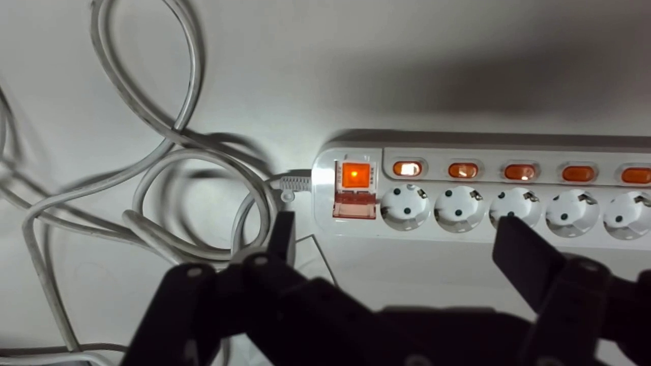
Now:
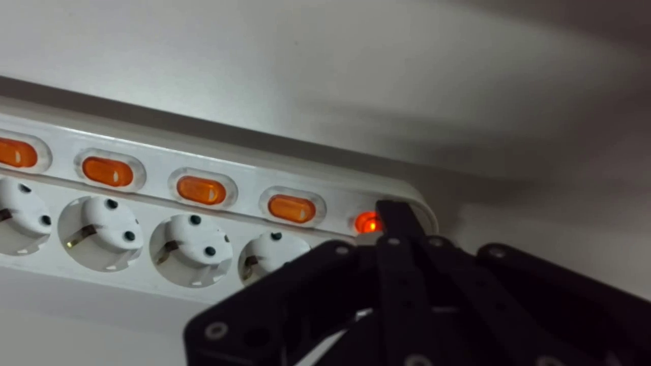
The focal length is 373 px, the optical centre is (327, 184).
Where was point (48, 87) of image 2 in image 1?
[445, 132]
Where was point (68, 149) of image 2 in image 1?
[494, 163]
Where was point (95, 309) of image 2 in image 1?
[460, 275]
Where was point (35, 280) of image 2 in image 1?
[422, 260]
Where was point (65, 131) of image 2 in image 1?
[493, 153]
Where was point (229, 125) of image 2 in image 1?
[559, 135]
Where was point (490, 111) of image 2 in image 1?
out of view
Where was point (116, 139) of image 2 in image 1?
[523, 152]
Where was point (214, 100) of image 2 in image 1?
[550, 121]
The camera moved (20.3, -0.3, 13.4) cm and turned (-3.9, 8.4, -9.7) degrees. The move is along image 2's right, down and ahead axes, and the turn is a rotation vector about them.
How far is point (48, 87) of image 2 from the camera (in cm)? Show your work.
Match in image 1: (445, 132)
Lens distortion: small
Corrected for the turn = (445, 132) rotated by (3.9, -8.4, 9.7) degrees = (397, 124)
Shift in x = 397 - 48 = 349 px
Pixels from centre = 397 - 327 = 70 px
Depth = (focal length × move right - pixels from centre × move ahead) / shift = (373 × 20.3 - 70 × 13.4) / 349 = (7571.9 - 938) / 349 = 6633.9 / 349 = 19.0 cm
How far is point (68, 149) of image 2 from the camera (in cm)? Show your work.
Match in image 1: (494, 163)
Lens distortion: small
Corrected for the turn = (494, 163) rotated by (3.9, -8.4, 9.7) degrees = (436, 162)
Shift in x = 436 - 68 = 368 px
Pixels from centre = 436 - 327 = 109 px
Depth = (focal length × move right - pixels from centre × move ahead) / shift = (373 × 20.3 - 109 × 13.4) / 368 = (7571.9 - 1460.6) / 368 = 6111.3 / 368 = 16.6 cm
